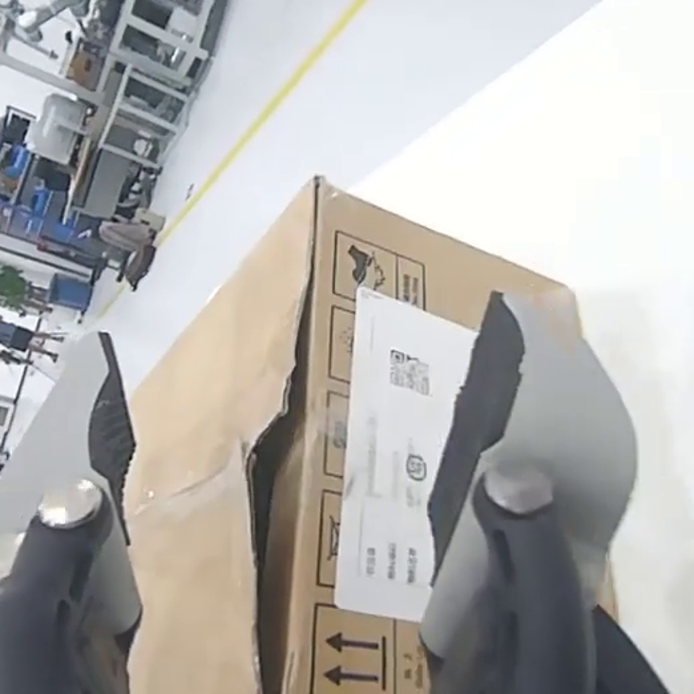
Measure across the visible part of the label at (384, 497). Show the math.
Physical span ≈ 12.6 cm
Endpoints: (364, 612), (417, 308)
Apparent span = √((417 − 364)² + (612 − 308)²) = 309 px
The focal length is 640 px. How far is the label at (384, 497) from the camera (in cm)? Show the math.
Distance = focal length × physical span ÷ apparent span = 640 × 12.6 ÷ 309 = 26.1 cm
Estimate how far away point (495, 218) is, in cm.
41.4
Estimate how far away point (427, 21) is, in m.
1.909
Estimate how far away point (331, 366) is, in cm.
24.9
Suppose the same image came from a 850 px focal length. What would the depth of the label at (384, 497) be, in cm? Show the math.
Distance = focal length × physical span ÷ apparent span = 850 × 12.6 ÷ 309 = 34.7 cm
